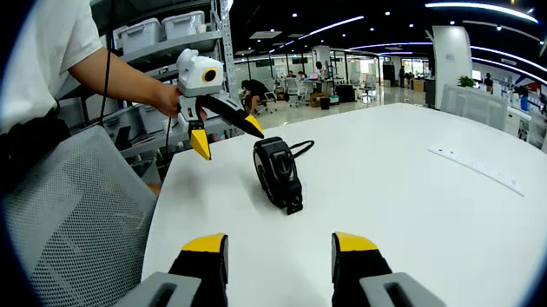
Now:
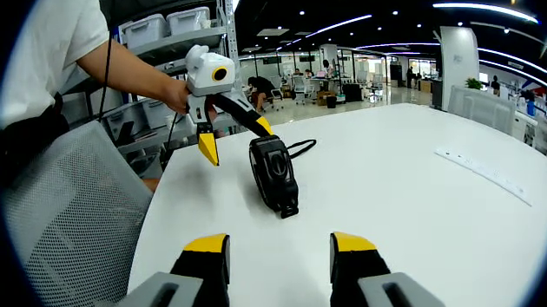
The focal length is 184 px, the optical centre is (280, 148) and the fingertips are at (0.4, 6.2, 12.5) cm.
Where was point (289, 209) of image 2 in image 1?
[294, 205]
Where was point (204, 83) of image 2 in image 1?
[195, 84]
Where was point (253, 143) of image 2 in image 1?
[257, 145]
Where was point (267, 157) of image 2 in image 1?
[273, 157]
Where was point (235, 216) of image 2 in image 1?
[240, 215]
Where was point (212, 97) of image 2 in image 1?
[202, 98]
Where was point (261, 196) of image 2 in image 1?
[267, 194]
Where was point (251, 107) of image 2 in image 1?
[240, 106]
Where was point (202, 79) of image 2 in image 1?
[193, 80]
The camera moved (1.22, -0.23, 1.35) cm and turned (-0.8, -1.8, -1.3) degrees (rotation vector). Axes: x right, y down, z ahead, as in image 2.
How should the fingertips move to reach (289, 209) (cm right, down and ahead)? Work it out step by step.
In image 1: (294, 205)
Lens distortion: small
With the camera's turn undone = (294, 205) rotated by (0.8, 1.8, 1.3) degrees = (298, 203)
Parallax in x = 298 − 289 = 9 px, too small to triangulate
Estimated depth ≈ 21.7 cm
Right of the camera ≈ 1.1 cm
Down from the camera ≈ 7.4 cm
Offset = (right, down, depth) − fingertips = (1.1, 7.4, 21.7) − (0.4, 6.2, 12.5) = (0.7, 1.2, 9.2) cm
Between the fingers? no
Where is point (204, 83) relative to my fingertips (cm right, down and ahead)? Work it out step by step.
In image 1: (195, 84)
Lens distortion: too large to triangulate
Estimated depth ≈ 26.1 cm
Right of the camera ≈ -12.1 cm
Down from the camera ≈ -10.3 cm
Offset = (right, down, depth) − fingertips = (-12.1, -10.3, 26.1) − (0.4, 6.2, 12.5) = (-12.5, -16.5, 13.6) cm
Between the fingers? no
